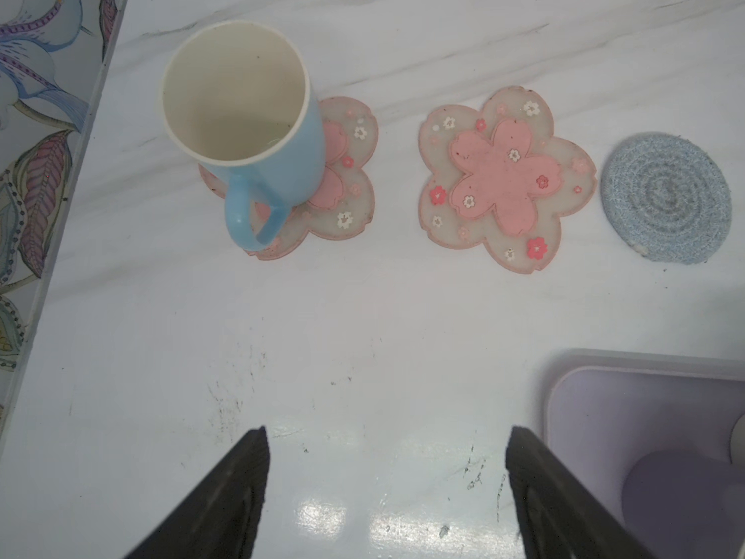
[INFO] the pink flower coaster at (511, 178) est. width: 148mm.
[INFO] the pink flower coaster at (511, 178) observed depth: 286mm.
